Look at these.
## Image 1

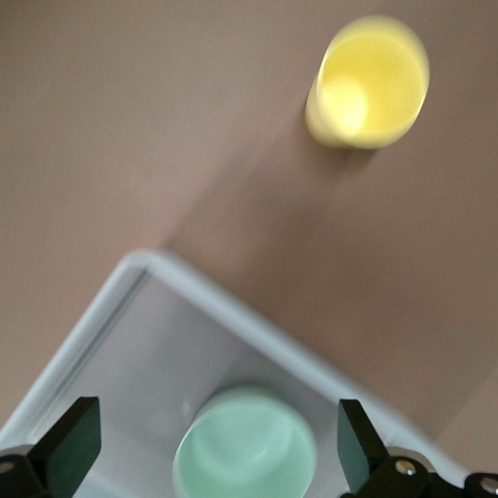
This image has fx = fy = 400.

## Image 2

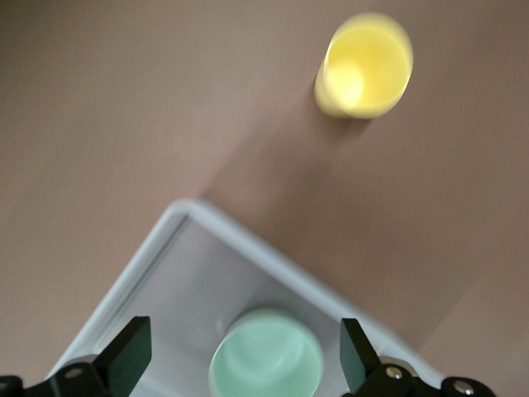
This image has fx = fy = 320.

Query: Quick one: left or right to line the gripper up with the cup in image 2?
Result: Right.
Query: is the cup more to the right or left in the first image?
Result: Right.
